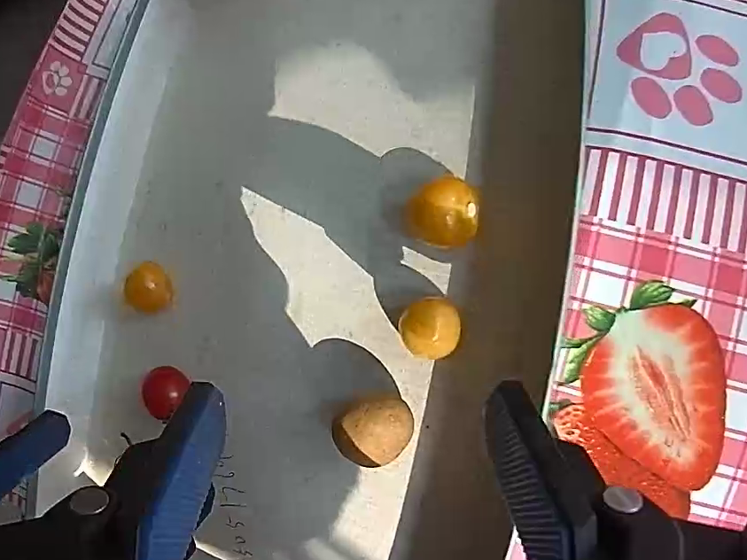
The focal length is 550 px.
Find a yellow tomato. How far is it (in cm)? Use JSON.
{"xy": [428, 324], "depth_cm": 16.2}
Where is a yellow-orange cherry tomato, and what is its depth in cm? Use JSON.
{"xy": [147, 288], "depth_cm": 21.6}
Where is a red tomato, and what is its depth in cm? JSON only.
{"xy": [162, 388], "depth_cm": 20.1}
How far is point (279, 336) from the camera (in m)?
0.202
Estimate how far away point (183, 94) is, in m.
0.253
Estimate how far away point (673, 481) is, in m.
0.137
